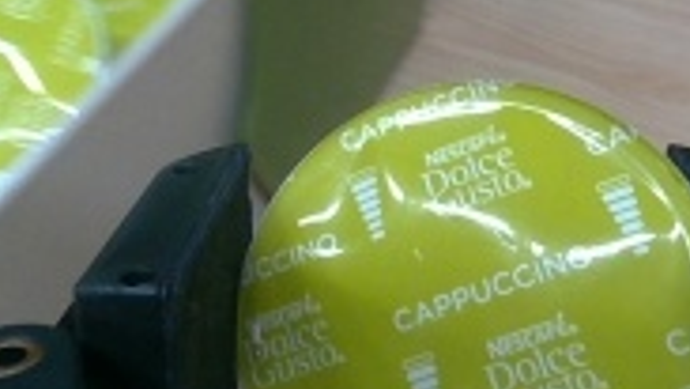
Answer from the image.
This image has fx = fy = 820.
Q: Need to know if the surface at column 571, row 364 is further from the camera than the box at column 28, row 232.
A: nope
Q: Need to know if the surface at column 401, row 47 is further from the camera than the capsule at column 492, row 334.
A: yep
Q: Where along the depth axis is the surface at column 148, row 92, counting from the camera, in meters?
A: around 0.154m
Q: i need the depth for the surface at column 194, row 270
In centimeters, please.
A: around 7.7cm
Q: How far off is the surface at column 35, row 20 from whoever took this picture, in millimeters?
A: around 164mm
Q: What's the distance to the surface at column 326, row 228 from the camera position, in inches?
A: around 3.4in
